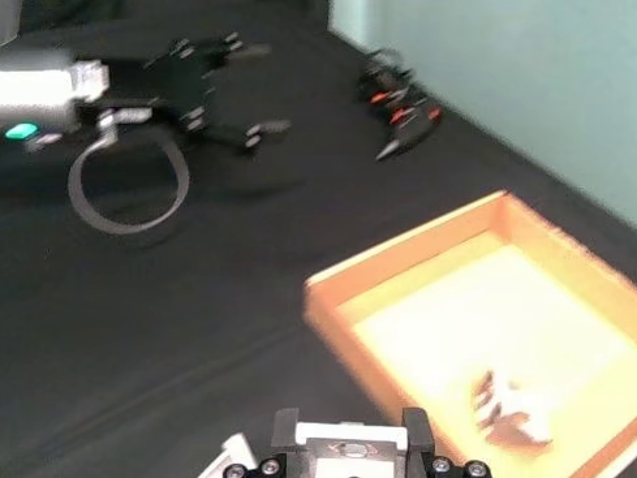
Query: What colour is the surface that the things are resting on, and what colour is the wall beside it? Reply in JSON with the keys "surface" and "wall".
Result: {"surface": "black", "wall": "pale blue-green"}
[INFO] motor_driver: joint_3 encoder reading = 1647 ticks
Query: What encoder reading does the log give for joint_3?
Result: 1647 ticks
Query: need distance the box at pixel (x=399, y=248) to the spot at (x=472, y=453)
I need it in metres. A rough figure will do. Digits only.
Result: 0.15
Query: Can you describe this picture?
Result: A robot arm with a black gripper reaches in from the left over a black surface, with an open orange-brown box at the lower right, a dark tool-like item with orange parts near the wall, and part of another gripper at the bottom edge.
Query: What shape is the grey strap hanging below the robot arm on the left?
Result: A round loop
